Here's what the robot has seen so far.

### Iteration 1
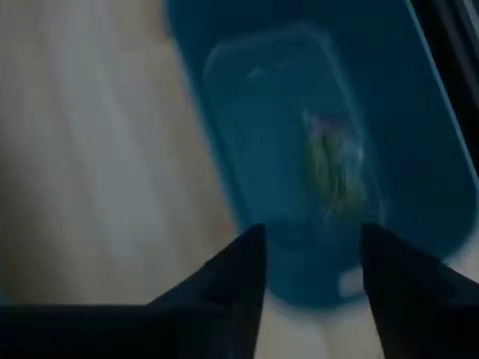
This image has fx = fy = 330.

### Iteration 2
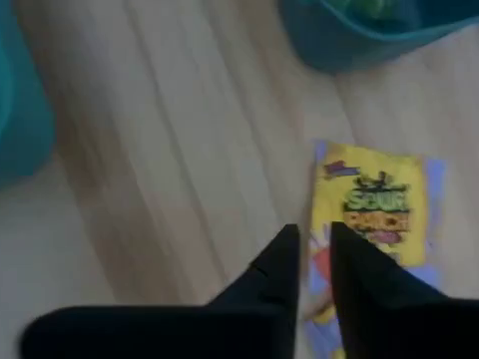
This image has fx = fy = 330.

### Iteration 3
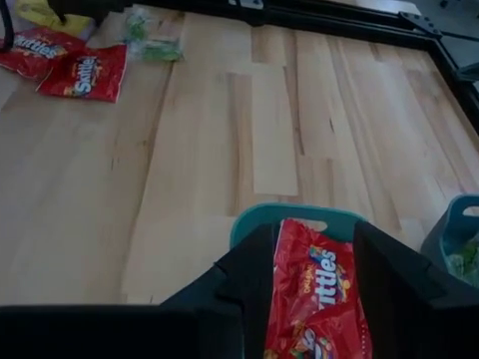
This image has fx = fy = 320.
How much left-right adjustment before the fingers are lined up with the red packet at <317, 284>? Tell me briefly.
Probably 0.015 m right.
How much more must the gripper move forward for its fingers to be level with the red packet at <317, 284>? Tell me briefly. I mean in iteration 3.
0.069 m.
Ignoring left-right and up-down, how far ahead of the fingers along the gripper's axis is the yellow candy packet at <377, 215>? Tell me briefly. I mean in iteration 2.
It's 0.066 m.
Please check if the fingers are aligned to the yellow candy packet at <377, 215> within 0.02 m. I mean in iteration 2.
No
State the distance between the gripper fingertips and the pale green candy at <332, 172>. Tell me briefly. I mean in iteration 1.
About 0.079 m from the pale green candy at <332, 172>.
